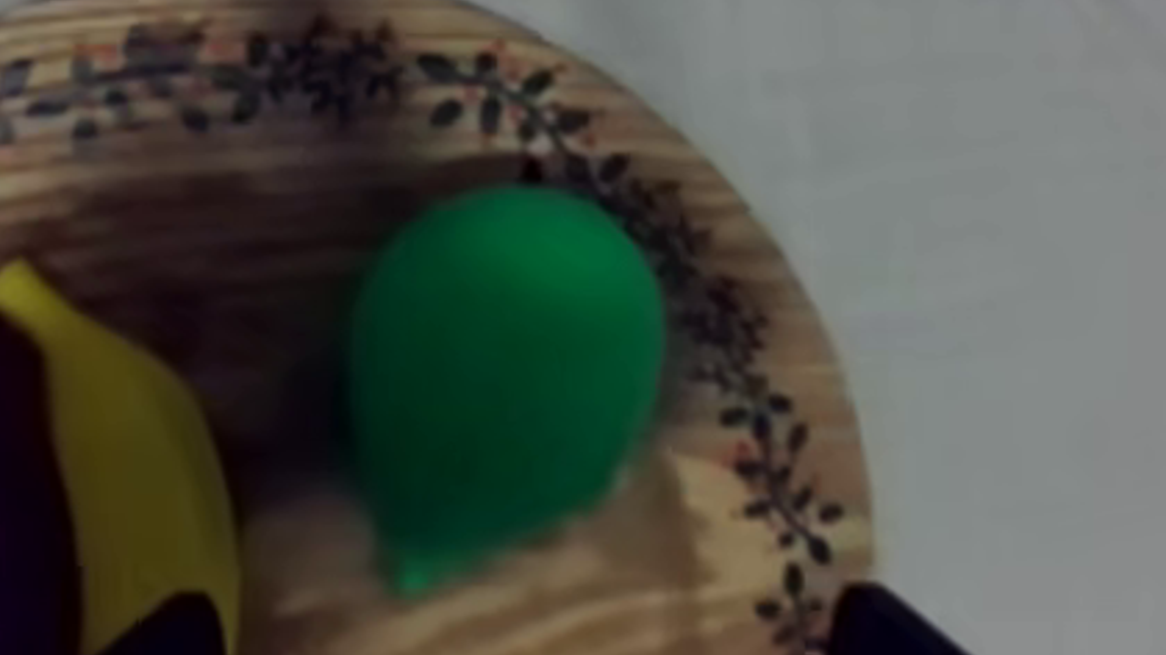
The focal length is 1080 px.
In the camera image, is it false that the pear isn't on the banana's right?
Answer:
yes
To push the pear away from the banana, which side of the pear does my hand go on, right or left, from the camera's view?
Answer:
left
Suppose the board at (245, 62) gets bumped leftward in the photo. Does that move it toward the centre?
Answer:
no
